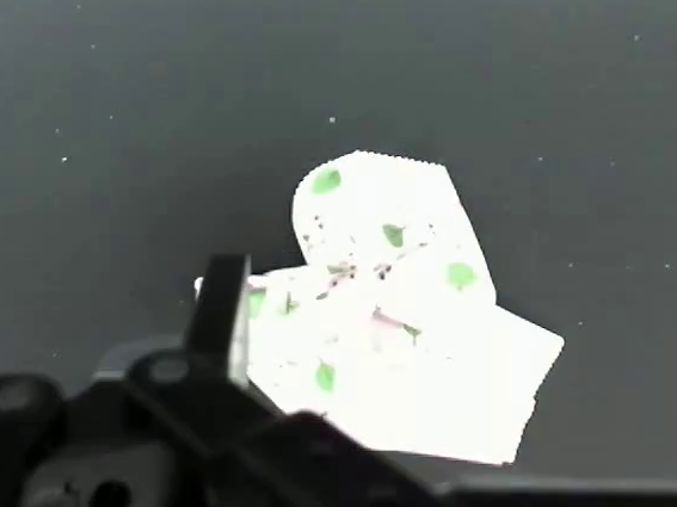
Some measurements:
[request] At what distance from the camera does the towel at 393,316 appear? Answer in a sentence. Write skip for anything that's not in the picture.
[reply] The range from the camera to the towel at 393,316 is 42.9 centimetres.
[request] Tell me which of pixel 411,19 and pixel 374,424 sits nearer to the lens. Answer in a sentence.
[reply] Looking at pixel 411,19 and pixel 374,424, the camera sits closer to pixel 411,19.
